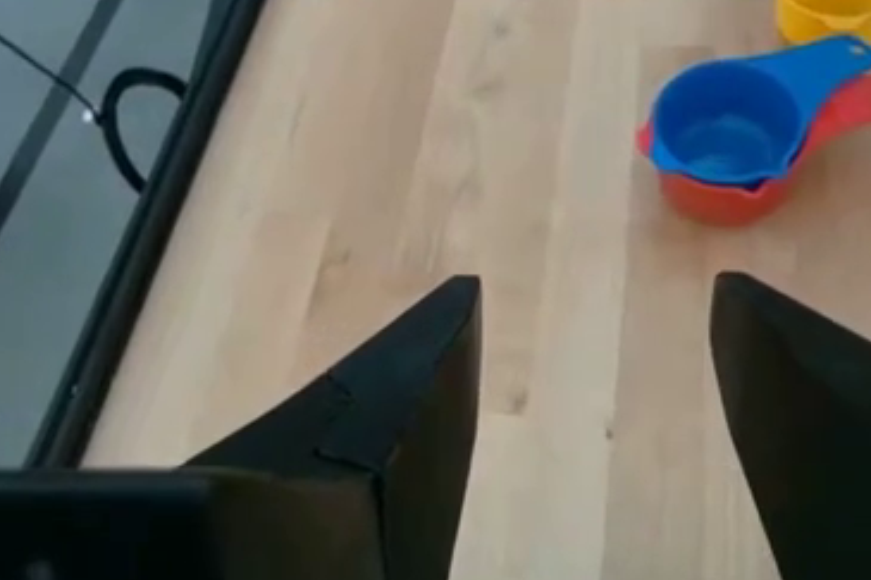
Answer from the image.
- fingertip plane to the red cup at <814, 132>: 30 cm
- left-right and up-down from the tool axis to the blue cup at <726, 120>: right: 10 cm, then down: 7 cm
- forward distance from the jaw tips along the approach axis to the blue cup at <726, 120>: 34 cm
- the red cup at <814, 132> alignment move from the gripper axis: right: 14 cm, then down: 6 cm
